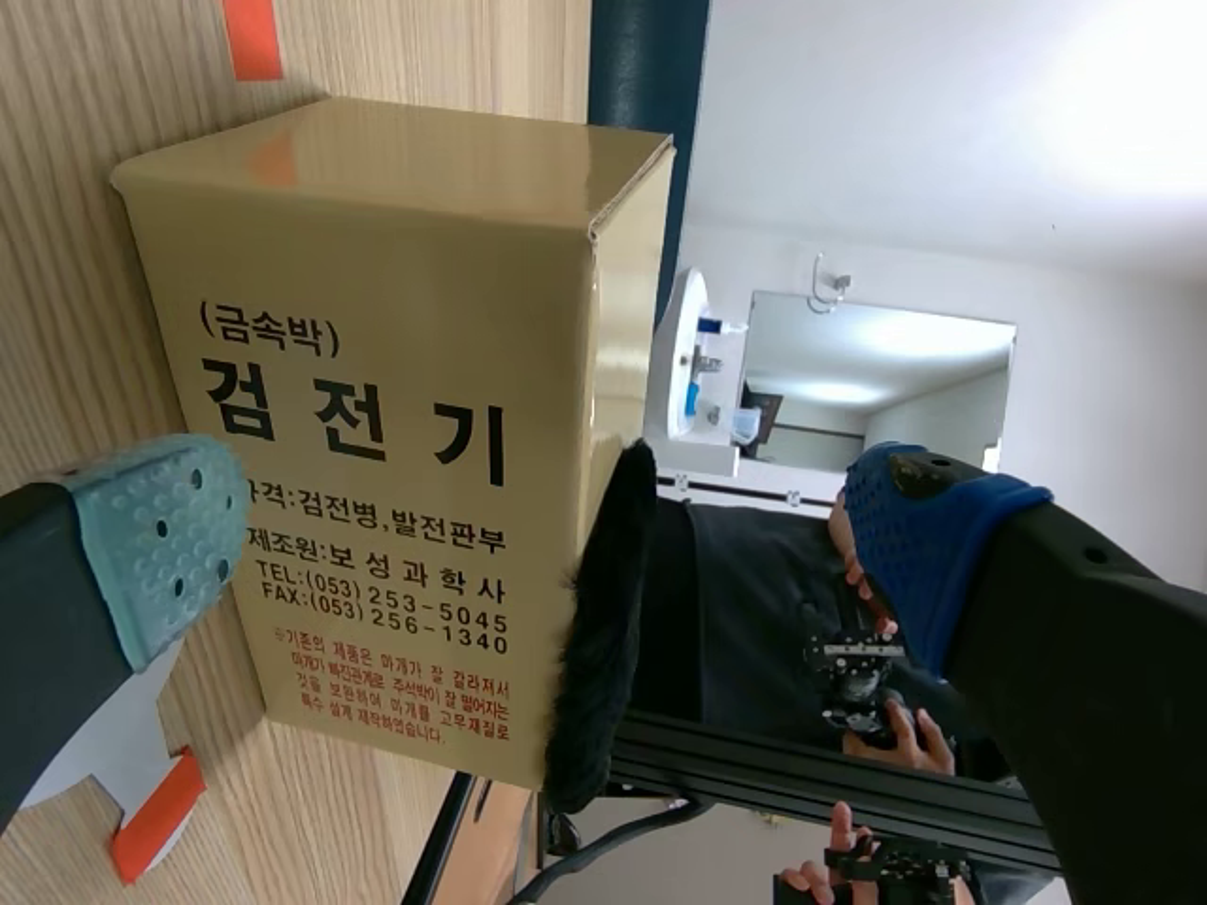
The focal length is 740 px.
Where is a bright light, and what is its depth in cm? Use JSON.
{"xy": [898, 334], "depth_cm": 292.8}
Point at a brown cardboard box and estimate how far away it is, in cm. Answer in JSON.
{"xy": [404, 293], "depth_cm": 14.3}
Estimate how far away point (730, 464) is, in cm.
251.9
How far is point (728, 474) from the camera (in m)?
2.504
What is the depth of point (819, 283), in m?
2.865
